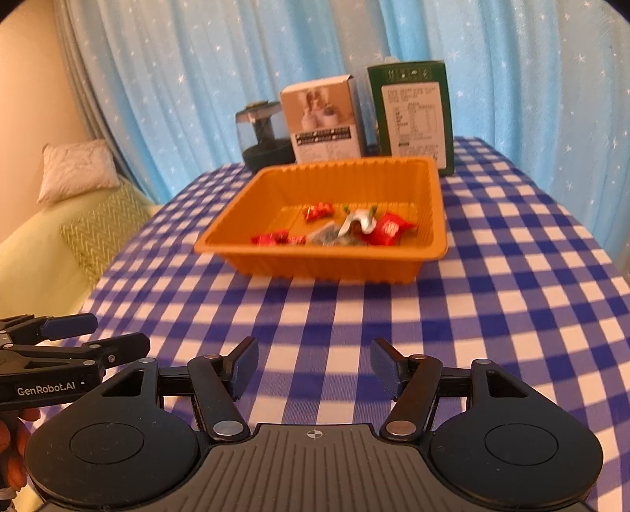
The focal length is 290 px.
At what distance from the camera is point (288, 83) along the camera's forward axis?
73.7 cm

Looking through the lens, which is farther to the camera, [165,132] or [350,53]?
[165,132]

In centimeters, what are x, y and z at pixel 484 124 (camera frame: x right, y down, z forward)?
(43.5, -38.0, 59.3)

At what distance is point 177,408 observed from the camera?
230 millimetres

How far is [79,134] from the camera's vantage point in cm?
111.8

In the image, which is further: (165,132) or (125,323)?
(165,132)

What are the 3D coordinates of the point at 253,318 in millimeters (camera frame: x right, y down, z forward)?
(-66, 49, 309)

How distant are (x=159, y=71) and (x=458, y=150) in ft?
3.67

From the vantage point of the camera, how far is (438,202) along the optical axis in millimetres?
285

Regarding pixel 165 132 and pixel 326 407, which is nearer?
pixel 326 407

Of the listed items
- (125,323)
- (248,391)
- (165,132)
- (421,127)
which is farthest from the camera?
(165,132)

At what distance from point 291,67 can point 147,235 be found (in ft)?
2.00

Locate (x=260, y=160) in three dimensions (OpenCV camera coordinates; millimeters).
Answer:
(-120, -245, 607)

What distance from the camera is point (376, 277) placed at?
0.981ft

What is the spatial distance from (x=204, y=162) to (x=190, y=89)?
0.32m

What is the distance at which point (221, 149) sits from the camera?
1024 mm

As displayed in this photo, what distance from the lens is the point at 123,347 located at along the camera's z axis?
0.492 feet

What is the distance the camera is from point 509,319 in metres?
0.23

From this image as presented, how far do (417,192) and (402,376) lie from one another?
0.35 metres

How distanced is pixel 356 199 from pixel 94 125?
1.61 m

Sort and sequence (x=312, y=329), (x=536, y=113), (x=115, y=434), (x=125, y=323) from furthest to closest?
1. (x=536, y=113)
2. (x=125, y=323)
3. (x=312, y=329)
4. (x=115, y=434)

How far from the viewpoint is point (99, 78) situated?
0.88 m

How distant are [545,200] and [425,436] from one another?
1.512 feet
